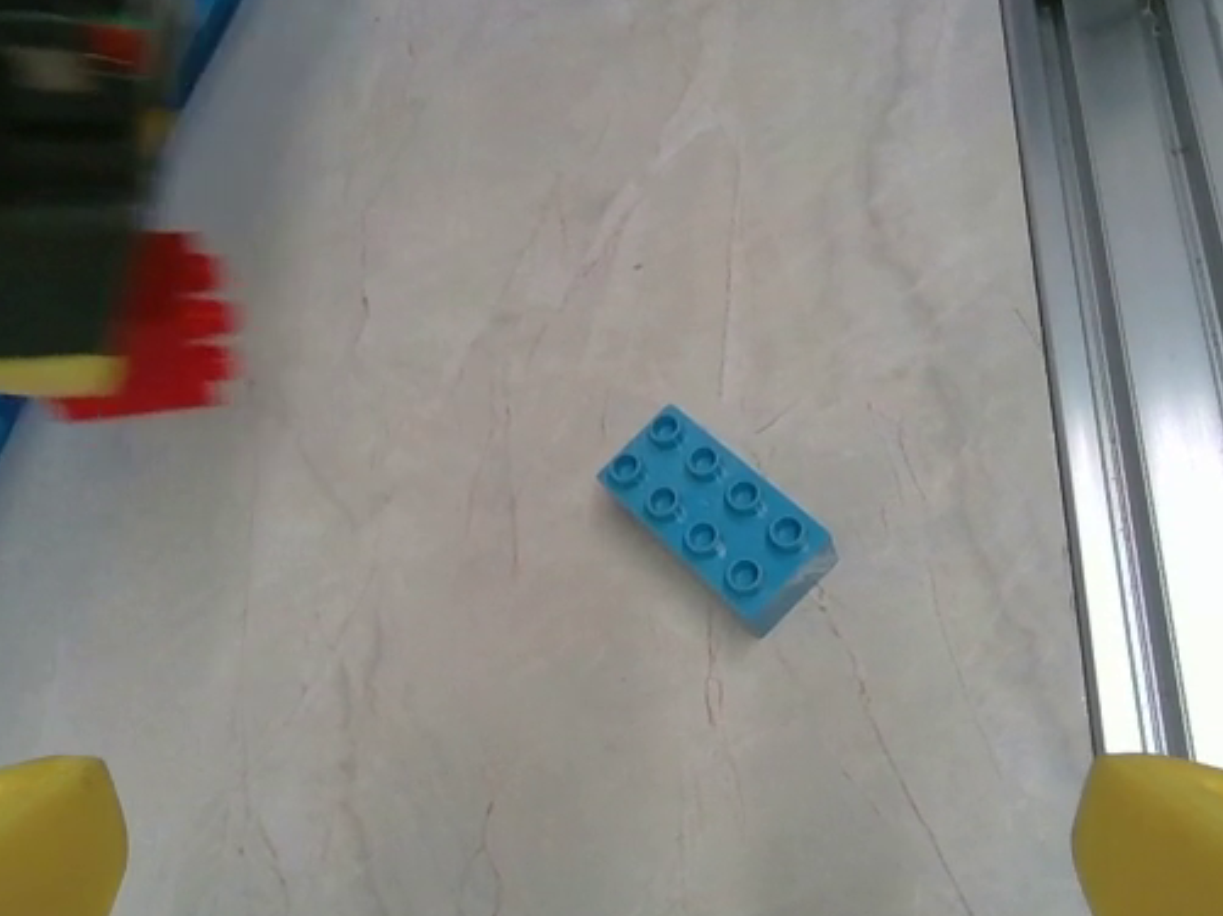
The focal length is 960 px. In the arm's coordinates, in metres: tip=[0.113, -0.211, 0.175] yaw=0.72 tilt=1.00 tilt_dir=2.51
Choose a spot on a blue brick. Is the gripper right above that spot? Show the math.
Blue brick: pixel (715, 517)
Where the gripper would land: (817, 903)
Gap right in the image: about -0.013 m
Gap up in the image: about 0.095 m
Image right, in the arm's axes = (cos(yaw), sin(yaw)) = (cos(0.72), sin(0.72)) = (0.752, 0.659)
Image up, in the arm's axes = (-sin(yaw), cos(yaw)) = (-0.659, 0.752)
Move = gap right * image right + gap up * image up = -0.013 * (0.752, 0.659) + 0.095 * (-0.659, 0.752) = (-0.072, 0.063) m
New position = tip + move = (0.113, -0.211) + (-0.072, 0.063) = (0.041, -0.148) m
Length of the move = sqrt((-0.072)^2 + 0.063^2) = 0.096 m
Lined up (within 0.02 m)? 0.096 >= 0.02, so no
